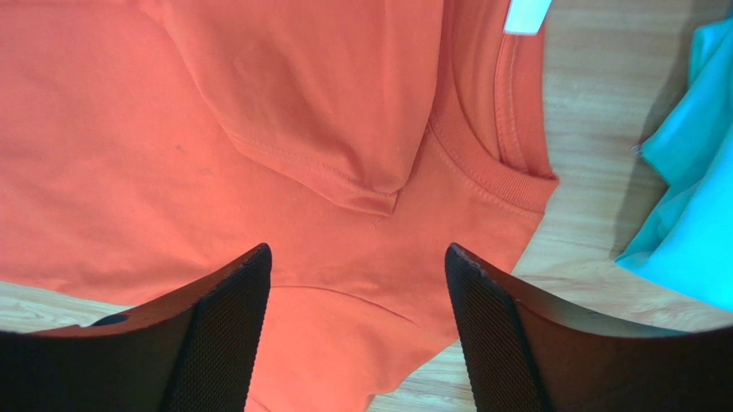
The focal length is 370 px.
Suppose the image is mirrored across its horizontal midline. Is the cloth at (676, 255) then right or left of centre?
right
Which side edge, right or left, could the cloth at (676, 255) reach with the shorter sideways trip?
right
